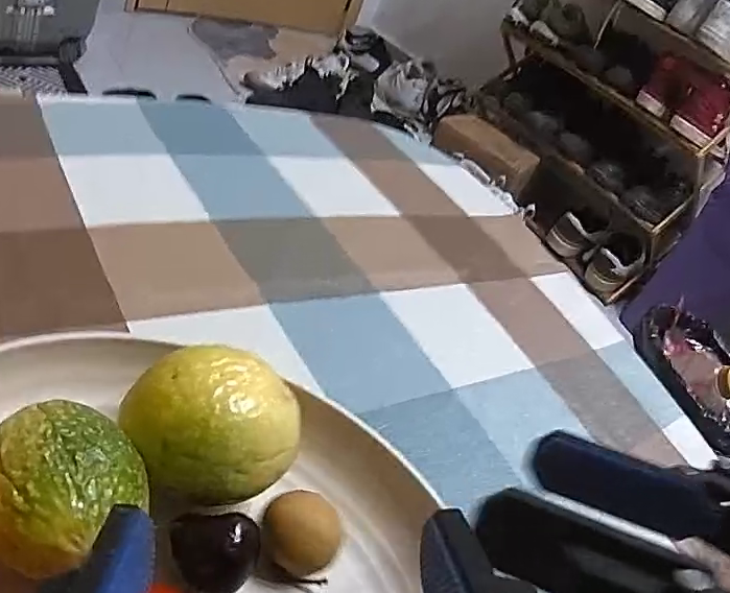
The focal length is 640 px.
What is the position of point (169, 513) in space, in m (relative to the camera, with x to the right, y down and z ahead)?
(-0.057, 0.064, 0.176)

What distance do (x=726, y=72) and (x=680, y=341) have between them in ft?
2.575

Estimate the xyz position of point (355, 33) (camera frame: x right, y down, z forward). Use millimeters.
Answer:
(-15, -959, 2214)

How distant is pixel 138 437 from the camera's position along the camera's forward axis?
0.534 feet

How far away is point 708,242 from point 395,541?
4.324ft

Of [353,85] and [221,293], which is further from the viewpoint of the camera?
[353,85]

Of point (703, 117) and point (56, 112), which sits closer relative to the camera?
point (56, 112)

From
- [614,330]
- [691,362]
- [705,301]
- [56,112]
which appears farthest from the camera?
[705,301]

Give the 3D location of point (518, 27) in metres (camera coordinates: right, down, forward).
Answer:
(0.419, -0.713, 1.572)

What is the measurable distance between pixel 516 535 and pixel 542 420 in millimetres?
178

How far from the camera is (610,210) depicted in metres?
1.504

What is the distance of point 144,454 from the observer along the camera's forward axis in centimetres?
16.2

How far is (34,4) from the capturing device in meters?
1.270

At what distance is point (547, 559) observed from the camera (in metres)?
0.122

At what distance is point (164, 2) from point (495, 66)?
3.726 feet

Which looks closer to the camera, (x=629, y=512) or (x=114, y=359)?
(x=629, y=512)

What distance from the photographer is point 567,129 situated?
1575mm

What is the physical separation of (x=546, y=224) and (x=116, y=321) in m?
1.506

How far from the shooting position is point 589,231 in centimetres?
158.1

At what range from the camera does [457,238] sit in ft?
1.335

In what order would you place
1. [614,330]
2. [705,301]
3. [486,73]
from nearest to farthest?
[614,330], [705,301], [486,73]

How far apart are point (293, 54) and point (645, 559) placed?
7.106ft

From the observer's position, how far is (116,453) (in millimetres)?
144
